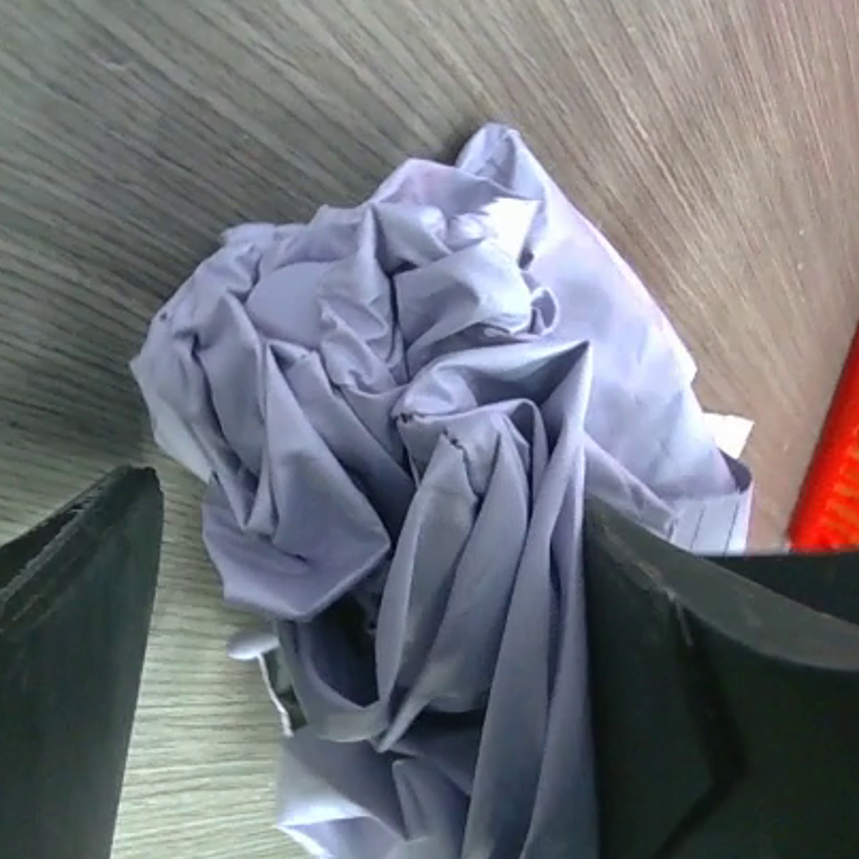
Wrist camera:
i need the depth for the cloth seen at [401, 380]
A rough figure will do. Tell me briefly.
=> 14 cm from the camera.
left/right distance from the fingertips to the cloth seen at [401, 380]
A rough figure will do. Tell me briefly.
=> From here, 1 cm right.
